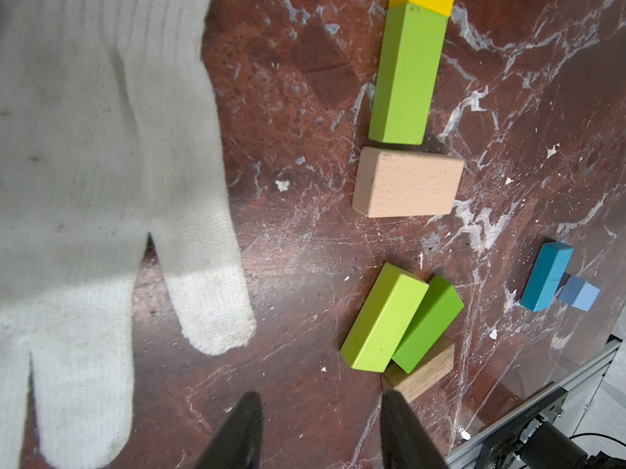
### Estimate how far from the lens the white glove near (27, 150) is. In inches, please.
3.3

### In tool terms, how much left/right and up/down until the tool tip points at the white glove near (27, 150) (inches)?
left 3.2; up 2.7

